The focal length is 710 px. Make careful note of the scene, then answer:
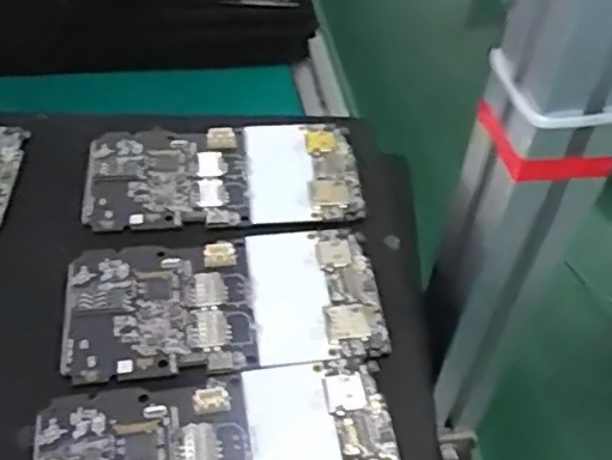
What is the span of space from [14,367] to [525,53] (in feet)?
0.730

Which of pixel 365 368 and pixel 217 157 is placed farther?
pixel 217 157

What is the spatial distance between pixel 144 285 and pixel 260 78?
45.4 cm

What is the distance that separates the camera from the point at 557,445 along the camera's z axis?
0.493 meters

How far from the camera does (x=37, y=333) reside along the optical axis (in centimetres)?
28.0

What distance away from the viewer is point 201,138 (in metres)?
0.360

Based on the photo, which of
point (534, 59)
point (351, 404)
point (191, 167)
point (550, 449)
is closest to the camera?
point (534, 59)

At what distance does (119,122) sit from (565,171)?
22.4 cm

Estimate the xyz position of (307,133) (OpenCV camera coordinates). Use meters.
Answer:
(0.001, -0.050, 0.366)

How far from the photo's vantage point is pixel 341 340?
0.290 metres

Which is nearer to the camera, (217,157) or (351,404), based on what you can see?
(351,404)

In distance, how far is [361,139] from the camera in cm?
37.1

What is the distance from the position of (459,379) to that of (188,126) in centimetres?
19.2

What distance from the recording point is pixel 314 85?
28.08 inches

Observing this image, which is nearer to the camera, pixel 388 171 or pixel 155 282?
pixel 155 282

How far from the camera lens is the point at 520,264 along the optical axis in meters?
0.302

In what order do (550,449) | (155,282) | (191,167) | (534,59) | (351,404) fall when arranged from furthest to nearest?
1. (550,449)
2. (191,167)
3. (155,282)
4. (351,404)
5. (534,59)

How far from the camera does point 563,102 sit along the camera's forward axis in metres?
0.233

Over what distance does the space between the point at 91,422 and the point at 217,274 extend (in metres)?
0.080

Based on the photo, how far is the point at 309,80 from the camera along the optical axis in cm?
71.3

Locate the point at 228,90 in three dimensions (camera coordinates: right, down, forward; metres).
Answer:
(-0.079, -0.142, 0.718)

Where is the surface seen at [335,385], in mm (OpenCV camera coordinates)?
(12, 61, 277)

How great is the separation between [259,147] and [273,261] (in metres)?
0.073
